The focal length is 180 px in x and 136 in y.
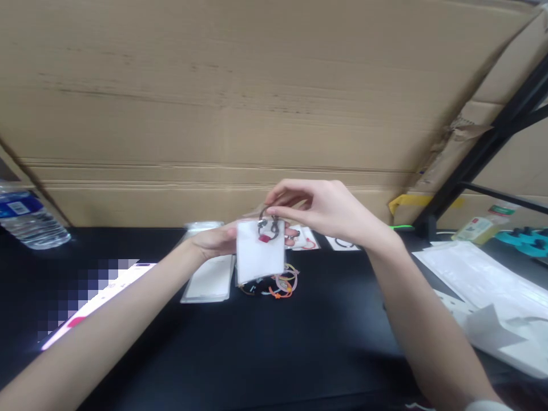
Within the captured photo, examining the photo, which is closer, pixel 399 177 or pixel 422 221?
pixel 399 177

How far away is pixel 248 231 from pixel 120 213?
0.443 m

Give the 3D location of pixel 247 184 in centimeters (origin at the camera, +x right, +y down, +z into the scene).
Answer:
(-6.7, -7.2, 45.7)

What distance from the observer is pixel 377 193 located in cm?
49.6

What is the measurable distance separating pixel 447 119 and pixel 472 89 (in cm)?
7.0

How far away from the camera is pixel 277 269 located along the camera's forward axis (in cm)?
26.5

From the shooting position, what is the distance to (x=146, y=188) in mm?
448

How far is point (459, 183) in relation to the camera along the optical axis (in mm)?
439

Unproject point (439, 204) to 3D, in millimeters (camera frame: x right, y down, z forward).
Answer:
(478, -6, 481)

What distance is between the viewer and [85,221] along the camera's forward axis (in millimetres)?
489

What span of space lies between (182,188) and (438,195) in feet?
2.277

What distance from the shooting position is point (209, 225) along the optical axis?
1.488ft

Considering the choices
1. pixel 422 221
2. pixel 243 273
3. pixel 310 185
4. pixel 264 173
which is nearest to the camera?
pixel 310 185

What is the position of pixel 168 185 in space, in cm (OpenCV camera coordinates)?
(-26.1, -6.5, 44.7)

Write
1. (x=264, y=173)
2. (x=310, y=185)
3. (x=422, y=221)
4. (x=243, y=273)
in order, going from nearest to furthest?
(x=310, y=185)
(x=243, y=273)
(x=264, y=173)
(x=422, y=221)

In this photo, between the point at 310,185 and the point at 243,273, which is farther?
the point at 243,273

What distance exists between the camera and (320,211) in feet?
0.627

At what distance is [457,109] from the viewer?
1.162 ft

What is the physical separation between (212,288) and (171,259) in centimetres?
11.1

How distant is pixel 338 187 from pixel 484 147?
1.574ft

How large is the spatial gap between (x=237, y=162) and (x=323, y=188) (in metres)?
0.289

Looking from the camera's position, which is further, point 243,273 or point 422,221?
point 422,221

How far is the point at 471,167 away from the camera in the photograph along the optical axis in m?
0.407
